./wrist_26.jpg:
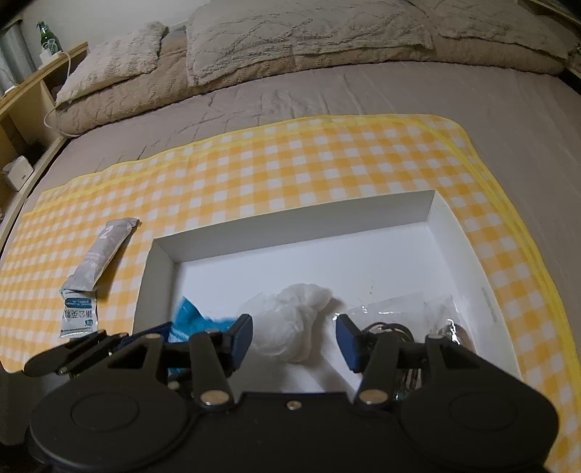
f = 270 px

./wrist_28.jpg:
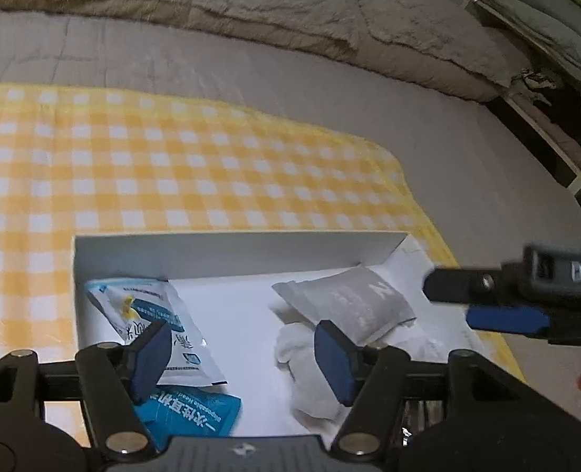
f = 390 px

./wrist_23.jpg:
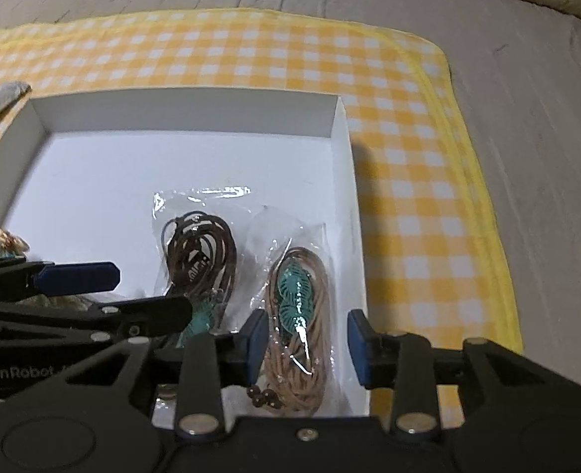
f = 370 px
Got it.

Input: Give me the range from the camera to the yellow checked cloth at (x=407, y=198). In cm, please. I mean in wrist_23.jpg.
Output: 30.9 centimeters
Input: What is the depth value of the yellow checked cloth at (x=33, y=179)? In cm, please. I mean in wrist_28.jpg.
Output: 28.4 centimeters
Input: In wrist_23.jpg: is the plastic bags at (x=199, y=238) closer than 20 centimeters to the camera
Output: No
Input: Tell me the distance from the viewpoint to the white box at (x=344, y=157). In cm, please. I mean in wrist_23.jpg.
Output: 27.3 centimeters
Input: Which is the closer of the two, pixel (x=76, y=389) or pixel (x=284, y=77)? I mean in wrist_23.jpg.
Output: Pixel (x=76, y=389)
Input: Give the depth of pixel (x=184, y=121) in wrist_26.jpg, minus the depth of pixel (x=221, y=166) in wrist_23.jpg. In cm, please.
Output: 22.0 centimeters
